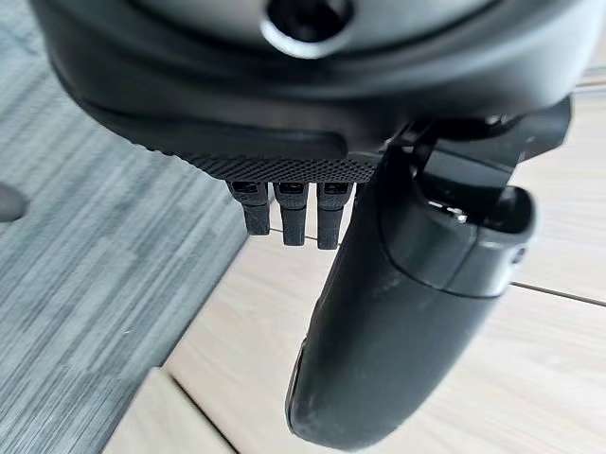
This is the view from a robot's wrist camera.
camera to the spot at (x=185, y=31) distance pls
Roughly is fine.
0.04 m.
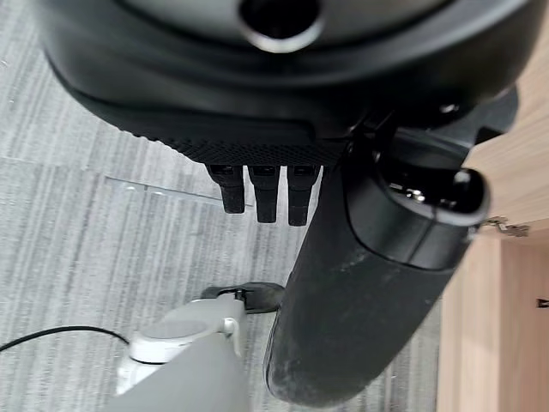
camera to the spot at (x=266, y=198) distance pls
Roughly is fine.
0.18 m.
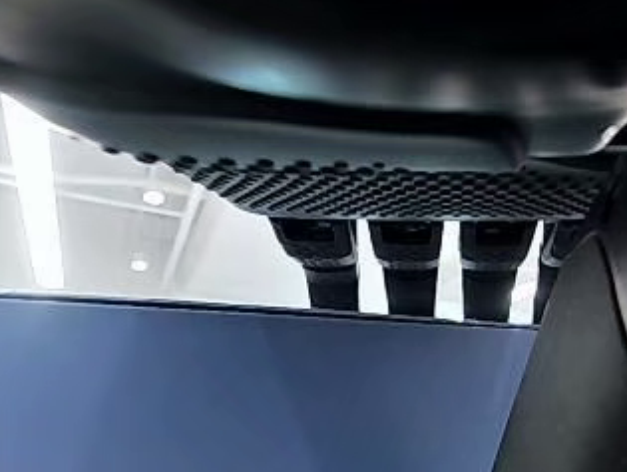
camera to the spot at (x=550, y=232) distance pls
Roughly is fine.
0.11 m.
